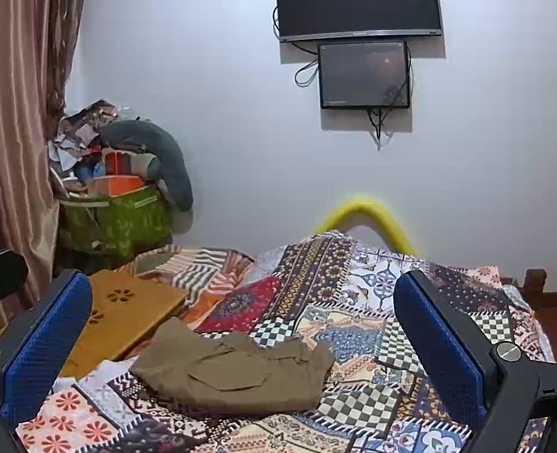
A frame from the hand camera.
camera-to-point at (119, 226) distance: 5.1 feet
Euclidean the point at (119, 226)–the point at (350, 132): 3.7 feet
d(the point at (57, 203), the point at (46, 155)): 0.9 feet
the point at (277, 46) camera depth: 5.1 feet
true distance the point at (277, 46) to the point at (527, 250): 5.2 feet
